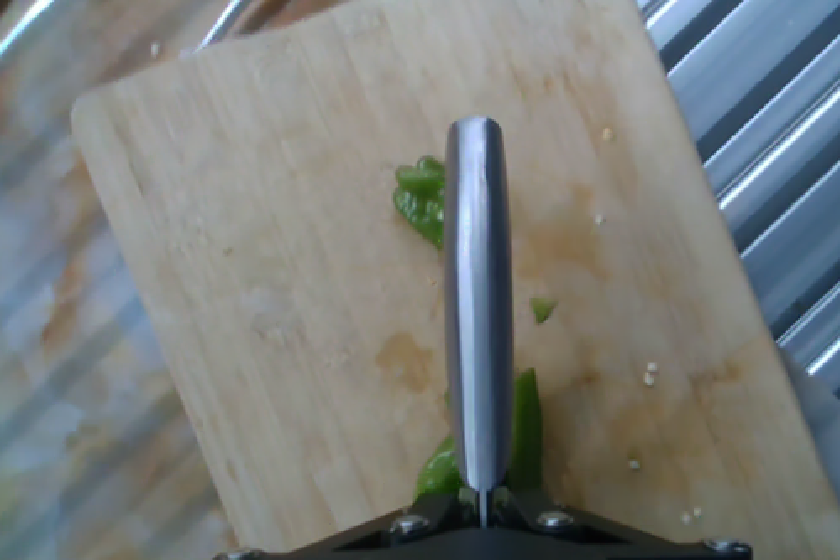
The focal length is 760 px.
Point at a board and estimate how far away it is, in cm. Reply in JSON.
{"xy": [247, 143], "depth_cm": 31.7}
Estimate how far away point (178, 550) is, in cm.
33.5
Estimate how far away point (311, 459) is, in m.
0.317
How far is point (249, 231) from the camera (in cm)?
31.7
